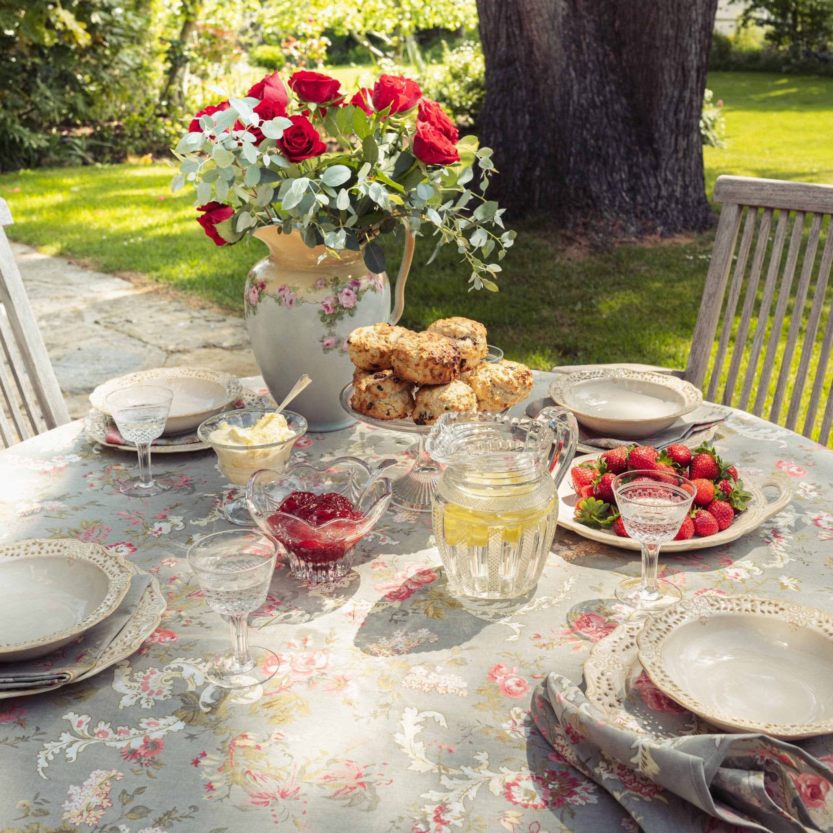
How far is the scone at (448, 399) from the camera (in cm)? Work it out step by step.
Edge pixels: (411, 414), (475, 395)
True span ≈ 11.5 cm
Apparent span = √((475 − 411)² + (414 − 395)²) = 67 px
Focal length ≈ 880 px
Distance from the camera = focal length × true span / apparent span = 880 × 11.5 / 67 = 151.0 cm
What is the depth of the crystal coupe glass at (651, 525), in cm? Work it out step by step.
Edge pixels: (656, 470), (637, 608)
True span ≈ 20.2 cm
Apparent span = √((656 − 637)² + (608 − 470)²) = 139 px
Distance from the camera = focal length × true span / apparent span = 880 × 20.2 / 139 = 127.9 cm
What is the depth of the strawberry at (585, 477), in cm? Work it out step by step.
Edge pixels: (581, 463), (581, 495)
True span ≈ 5.7 cm
Apparent span = 495 − 463 = 32 px
Distance from the camera = focal length × true span / apparent span = 880 × 5.7 / 32 = 156.8 cm
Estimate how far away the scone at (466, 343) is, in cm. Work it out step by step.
Edge pixels: (436, 320), (474, 367)
True span ≈ 11.1 cm
Apparent span = √((474 − 436)² + (367 − 320)²) = 60 px
Distance from the camera = focal length × true span / apparent span = 880 × 11.1 / 60 = 162.8 cm
